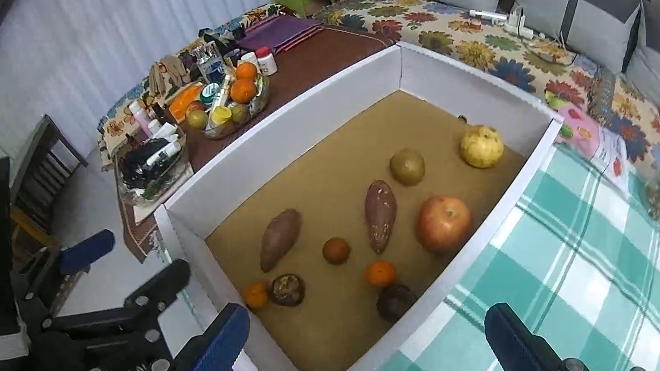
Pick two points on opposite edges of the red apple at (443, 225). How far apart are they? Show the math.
True span: about 6.5 cm
Edges: (438, 252), (449, 195)
Span in pixels = sqrt((449 - 438)^2 + (252 - 195)^2) = 58 px
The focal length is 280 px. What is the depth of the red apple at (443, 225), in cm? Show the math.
Depth = focal length * true span / span in pixels = 280 * 6.5 / 58 = 31.4 cm
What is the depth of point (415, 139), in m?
0.429
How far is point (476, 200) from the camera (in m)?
0.365
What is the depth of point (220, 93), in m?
0.570
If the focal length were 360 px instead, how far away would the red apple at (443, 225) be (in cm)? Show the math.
Depth = focal length * true span / span in pixels = 360 * 6.5 / 58 = 40.3 cm
